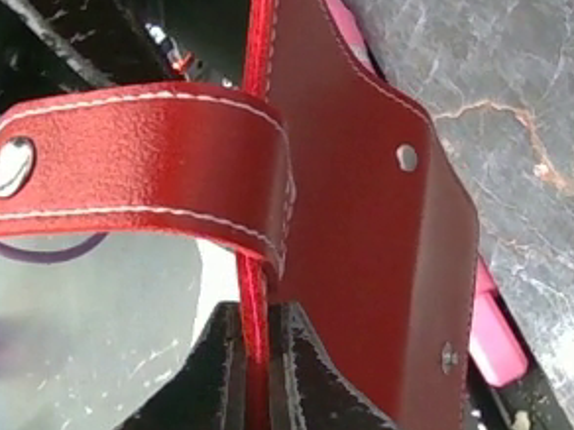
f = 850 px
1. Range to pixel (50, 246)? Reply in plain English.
26.1 in or so.
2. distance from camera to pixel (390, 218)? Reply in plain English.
Approximately 7.3 in.
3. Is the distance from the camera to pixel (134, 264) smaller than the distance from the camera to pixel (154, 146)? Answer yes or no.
No.
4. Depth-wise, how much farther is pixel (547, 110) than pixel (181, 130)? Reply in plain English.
Depth difference is 9.2 in.
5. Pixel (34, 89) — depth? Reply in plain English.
Looks like 7.6 in.
